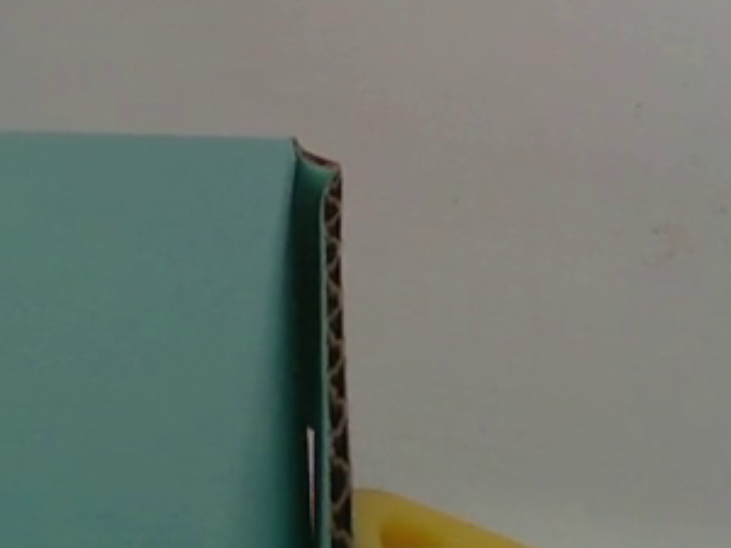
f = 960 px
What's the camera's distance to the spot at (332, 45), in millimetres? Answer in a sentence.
Looking through the camera, the spot at (332, 45) is about 189 millimetres away.
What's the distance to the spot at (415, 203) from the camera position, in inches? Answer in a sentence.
Relative to the camera, the spot at (415, 203) sits at a depth of 7.3 inches.
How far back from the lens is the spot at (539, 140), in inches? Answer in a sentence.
From the lens, the spot at (539, 140) is about 7.5 inches away.
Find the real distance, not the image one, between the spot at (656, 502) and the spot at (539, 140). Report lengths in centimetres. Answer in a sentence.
From the spot at (656, 502) to the spot at (539, 140) it is 7.1 centimetres.
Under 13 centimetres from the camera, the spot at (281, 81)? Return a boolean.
False
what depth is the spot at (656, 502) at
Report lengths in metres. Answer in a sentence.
The estimated depth of the spot at (656, 502) from the camera is 0.181 metres.
